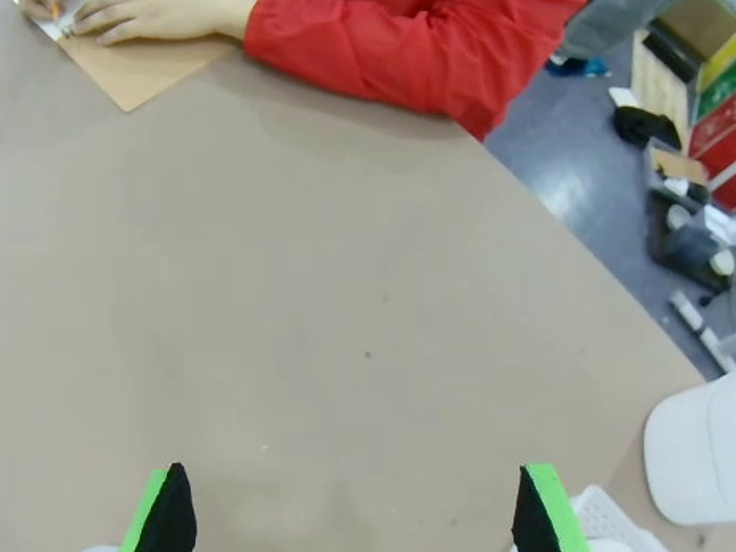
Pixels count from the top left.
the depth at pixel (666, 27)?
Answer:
About 92.1 inches.
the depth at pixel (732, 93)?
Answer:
About 74.1 inches.
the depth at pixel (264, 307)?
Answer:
About 18.2 inches.
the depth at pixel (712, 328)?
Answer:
About 68.6 inches.
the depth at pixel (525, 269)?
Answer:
About 21.2 inches.
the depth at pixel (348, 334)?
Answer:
About 18.5 inches.
